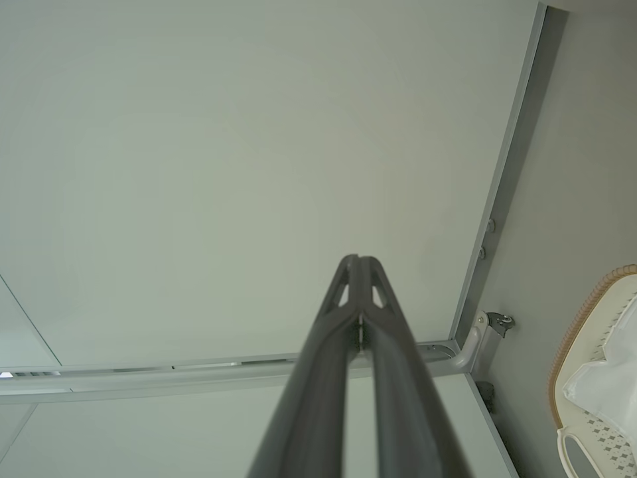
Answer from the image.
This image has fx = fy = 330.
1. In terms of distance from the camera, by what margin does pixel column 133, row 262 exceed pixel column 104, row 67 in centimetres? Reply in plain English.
21 cm more distance.
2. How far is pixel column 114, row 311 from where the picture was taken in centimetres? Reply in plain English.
Roughly 90 cm from the viewpoint.
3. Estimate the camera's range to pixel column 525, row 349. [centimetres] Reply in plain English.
About 73 cm from the camera.
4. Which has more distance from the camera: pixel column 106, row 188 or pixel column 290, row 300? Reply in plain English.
Pixel column 290, row 300 is the farther one.
